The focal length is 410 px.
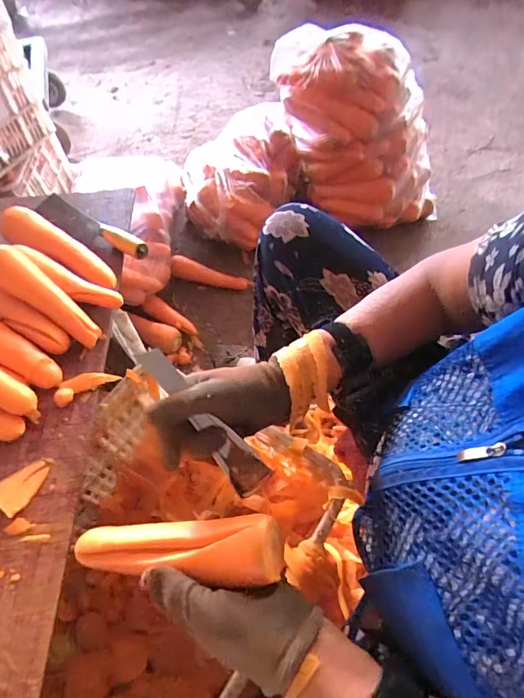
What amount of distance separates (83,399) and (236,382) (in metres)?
0.27

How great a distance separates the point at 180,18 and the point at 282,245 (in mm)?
1743

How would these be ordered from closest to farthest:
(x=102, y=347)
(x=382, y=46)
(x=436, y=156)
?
(x=102, y=347) < (x=382, y=46) < (x=436, y=156)

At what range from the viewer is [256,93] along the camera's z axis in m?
1.49

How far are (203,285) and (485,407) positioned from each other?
0.84 meters

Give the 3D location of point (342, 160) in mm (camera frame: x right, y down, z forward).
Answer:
(189, -444, 964)

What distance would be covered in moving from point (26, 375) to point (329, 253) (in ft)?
1.38

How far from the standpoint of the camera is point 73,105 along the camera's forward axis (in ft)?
5.07

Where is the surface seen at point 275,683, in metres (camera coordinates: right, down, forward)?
(0.009, 0.234, 0.287)

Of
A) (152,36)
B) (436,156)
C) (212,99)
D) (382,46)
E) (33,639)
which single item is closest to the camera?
(33,639)

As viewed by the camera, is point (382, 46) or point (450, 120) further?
point (450, 120)

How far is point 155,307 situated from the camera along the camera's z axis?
982 millimetres

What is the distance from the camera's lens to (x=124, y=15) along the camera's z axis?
5.722 feet

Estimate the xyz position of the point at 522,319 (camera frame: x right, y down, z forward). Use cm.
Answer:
(18.3, -2.1, 28.6)

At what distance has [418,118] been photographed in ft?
3.16

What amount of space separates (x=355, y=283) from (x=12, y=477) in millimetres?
461

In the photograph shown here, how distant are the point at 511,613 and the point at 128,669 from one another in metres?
0.62

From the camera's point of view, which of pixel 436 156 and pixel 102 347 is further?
pixel 436 156

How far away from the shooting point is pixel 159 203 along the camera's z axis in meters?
1.02

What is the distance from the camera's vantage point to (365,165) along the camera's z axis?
970 mm

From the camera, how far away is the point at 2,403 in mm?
492

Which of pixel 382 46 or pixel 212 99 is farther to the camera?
pixel 212 99

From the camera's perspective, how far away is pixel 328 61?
2.742 feet
